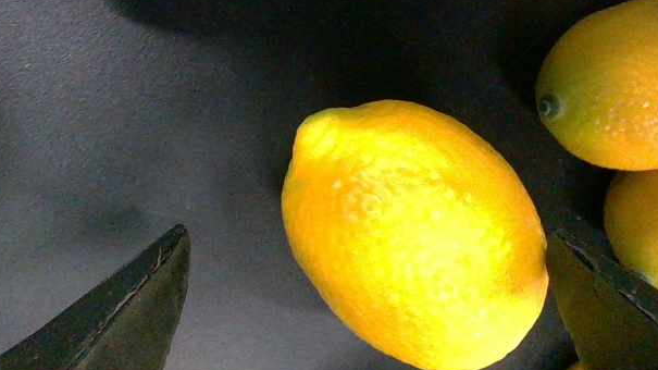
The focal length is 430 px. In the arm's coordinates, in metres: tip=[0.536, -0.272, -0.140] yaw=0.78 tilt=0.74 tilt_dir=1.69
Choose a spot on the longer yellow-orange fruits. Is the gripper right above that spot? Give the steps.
Longer yellow-orange fruits: pixel (620, 82)
Where the gripper would land: (366, 243)
Gap right in the image ≈ 0.085 m
Gap up in the image ≈ 0.045 m
Image right, in the arm's axes = (cos(yaw), sin(yaw)) = (cos(0.78), sin(0.78)) = (0.711, 0.703)
Image up, in the arm's axes = (-sin(yaw), cos(yaw)) = (-0.703, 0.711)
Move = gap right · image right + gap up · image up = 0.085 · (0.711, 0.703) + 0.045 · (-0.703, 0.711) = (0.029, 0.092) m
New position = tip + move = (0.536, -0.272) + (0.029, 0.092) = (0.565, -0.180) m
Distance to move = √(0.029² + 0.092²) = 0.096 m
Lined up (within 0.02 m)? 0.096 ≥ 0.02, so no
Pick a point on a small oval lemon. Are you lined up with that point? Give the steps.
Small oval lemon: pixel (412, 230)
Where the gripper would land: (366, 243)
Gap right in the image ≈ 0.005 m
Gap up in the image ≈ 0.004 m
Image right, in the arm's axes = (cos(yaw), sin(yaw)) = (cos(0.78), sin(0.78)) = (0.711, 0.703)
Image up, in the arm's axes = (-sin(yaw), cos(yaw)) = (-0.703, 0.711)
Move = gap right · image right + gap up · image up = 0.005 · (0.711, 0.703) + 0.004 · (-0.703, 0.711) = (0.001, 0.006) m
New position = tip + move = (0.536, -0.272) + (0.001, 0.006) = (0.537, -0.266) m
Distance to move = √(0.001² + 0.006²) = 0.006 m
Lined up (within 0.02 m)? 0.006 < 0.02, so yes
